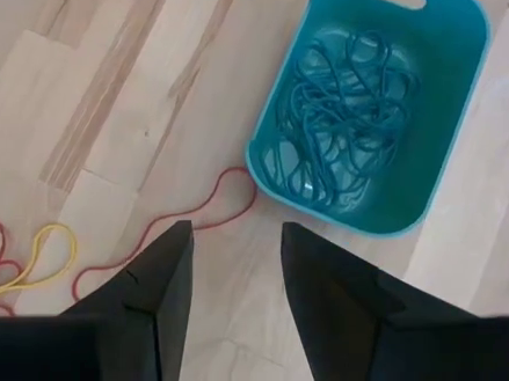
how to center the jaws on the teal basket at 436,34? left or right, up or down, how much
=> 13.9 cm right, 5.7 cm up.
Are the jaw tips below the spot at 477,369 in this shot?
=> No.
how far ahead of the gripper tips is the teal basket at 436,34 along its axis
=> 15.9 cm.
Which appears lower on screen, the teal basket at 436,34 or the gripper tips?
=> The gripper tips.
